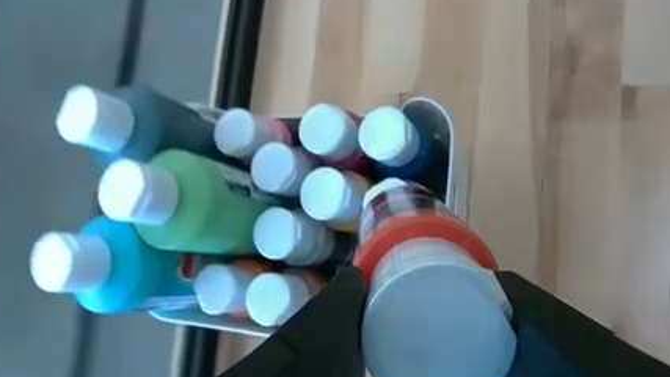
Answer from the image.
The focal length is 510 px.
[request] How far into the scene is pixel 339,134, counting from the camera? Reply in plain English.
[reply] Pixel 339,134 sits about 10.4 in away.
[request] Camera-to-pixel 265,264 range? Reply in plain English.
[reply] That's 11.8 in.
[request] Which is closer to the camera if you compare pixel 661,85 and pixel 77,357? Reply in plain English.
[reply] Looks like pixel 661,85.
[request] What's the camera's distance to pixel 598,297? Reply in plain English.
[reply] Approximately 11.3 in.
[request] Let me know whether pixel 22,214 is farther from the camera than 110 in.
[reply] nope
[request] Give me the depth of pixel 601,13. Reply in plain English.
[reply] I'd say 12.3 in.
[request] Between pixel 77,357 and pixel 598,297, what's the distance? Reply in plain English.
[reply] Estimated: 67.0 in.
